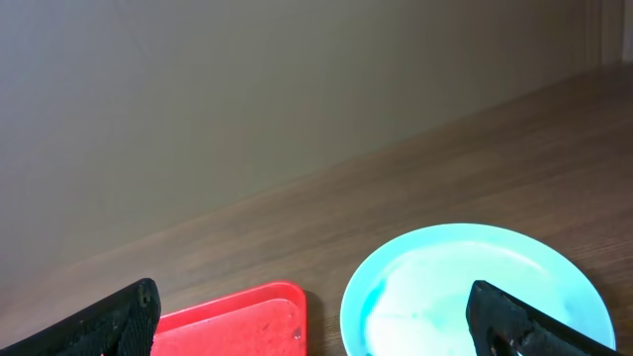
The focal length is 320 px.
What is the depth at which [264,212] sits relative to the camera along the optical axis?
1.880ft

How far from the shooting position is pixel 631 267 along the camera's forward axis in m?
0.25

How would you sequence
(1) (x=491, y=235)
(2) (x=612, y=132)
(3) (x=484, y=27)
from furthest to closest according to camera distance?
(3) (x=484, y=27), (2) (x=612, y=132), (1) (x=491, y=235)

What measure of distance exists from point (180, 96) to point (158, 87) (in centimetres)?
3.8

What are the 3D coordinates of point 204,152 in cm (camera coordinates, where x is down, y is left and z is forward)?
(-4.5, 20.6, 60.3)

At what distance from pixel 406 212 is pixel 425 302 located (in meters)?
0.16

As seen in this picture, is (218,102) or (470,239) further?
(218,102)

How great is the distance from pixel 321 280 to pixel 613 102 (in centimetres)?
49.2

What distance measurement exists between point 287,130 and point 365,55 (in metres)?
0.19

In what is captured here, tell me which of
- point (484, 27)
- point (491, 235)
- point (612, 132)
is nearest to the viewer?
point (491, 235)

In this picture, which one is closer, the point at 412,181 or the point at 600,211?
the point at 600,211

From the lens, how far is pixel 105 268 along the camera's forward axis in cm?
62.0

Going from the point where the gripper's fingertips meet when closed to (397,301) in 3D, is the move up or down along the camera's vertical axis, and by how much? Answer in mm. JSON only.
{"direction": "down", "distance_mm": 79}

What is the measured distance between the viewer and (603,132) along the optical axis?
1.347 ft

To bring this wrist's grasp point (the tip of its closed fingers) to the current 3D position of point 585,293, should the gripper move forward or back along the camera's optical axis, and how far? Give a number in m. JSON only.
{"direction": "forward", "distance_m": 0.132}

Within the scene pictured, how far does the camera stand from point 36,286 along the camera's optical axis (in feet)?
2.20

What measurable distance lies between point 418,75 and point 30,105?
0.68m

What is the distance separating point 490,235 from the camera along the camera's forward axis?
302 millimetres

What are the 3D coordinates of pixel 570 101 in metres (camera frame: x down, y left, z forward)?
(-0.121, -0.412, 0.510)

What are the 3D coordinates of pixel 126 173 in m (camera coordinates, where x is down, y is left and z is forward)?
(-0.006, 0.360, 0.612)

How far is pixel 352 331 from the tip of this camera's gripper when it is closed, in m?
0.20

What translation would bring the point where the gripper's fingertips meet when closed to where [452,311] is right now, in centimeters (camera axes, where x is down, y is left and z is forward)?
(7.7, -11.6, 17.0)

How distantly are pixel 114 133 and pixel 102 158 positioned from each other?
0.06 m

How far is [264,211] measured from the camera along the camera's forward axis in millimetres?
577

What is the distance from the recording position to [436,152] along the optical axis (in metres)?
0.53

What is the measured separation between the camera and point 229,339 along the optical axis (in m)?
0.34

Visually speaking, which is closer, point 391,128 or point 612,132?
point 612,132
